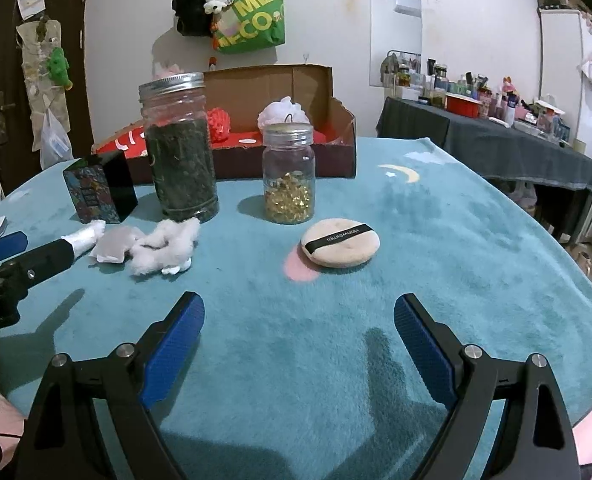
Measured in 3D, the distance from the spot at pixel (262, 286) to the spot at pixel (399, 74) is 138.5 cm.
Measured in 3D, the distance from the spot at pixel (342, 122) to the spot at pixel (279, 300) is 27.4 cm.
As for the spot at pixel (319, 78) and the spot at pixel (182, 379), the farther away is the spot at pixel (319, 78).
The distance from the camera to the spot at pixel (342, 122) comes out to 32.9 cm.
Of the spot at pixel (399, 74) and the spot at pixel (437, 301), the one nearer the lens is the spot at pixel (437, 301).
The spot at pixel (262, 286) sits 15.9 cm from the camera.
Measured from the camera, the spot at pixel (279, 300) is 14.9 cm away.
